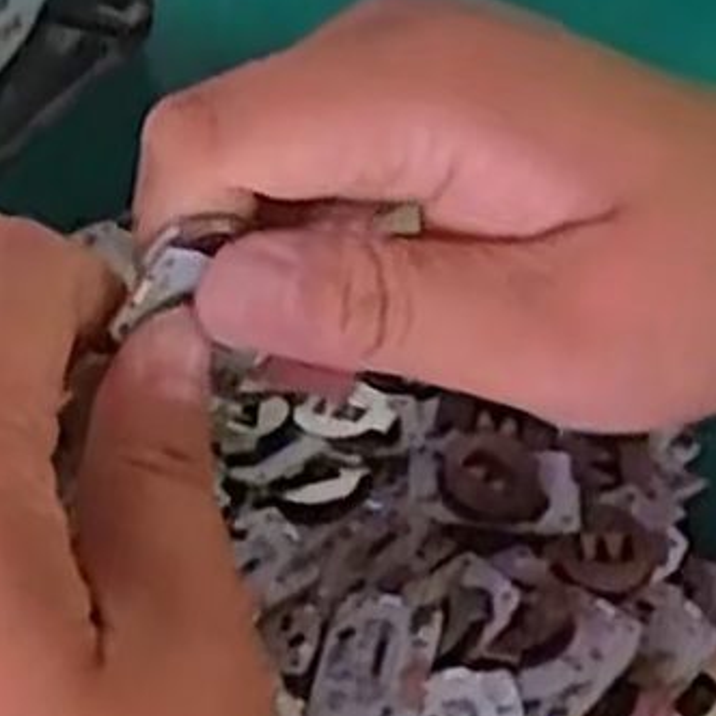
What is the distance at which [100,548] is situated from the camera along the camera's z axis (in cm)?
21.0

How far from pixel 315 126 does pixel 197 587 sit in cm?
6.5

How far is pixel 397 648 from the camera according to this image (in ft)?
0.92

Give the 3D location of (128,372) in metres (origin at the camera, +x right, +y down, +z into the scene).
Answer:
(-0.031, 0.002, 0.231)

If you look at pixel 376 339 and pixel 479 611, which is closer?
pixel 376 339

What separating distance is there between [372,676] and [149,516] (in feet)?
0.24

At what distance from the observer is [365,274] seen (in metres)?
0.24

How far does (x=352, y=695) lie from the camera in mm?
276

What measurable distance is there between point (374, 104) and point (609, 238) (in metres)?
0.04

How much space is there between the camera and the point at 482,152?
0.24 meters

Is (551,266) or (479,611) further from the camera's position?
(479,611)

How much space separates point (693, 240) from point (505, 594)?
0.07 metres

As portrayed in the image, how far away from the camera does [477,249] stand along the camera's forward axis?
246 mm

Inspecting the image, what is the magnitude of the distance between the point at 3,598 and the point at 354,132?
0.08 meters

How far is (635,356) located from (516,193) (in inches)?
1.17

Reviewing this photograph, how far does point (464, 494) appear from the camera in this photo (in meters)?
0.30

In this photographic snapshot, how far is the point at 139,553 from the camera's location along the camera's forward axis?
0.694 ft

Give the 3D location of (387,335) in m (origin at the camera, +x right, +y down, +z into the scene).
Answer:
(0.004, -0.003, 0.241)

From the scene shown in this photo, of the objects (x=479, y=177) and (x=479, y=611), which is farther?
(x=479, y=611)

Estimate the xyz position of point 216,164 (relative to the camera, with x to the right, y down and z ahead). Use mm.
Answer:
(-19, -27, 232)

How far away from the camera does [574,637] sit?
287 mm
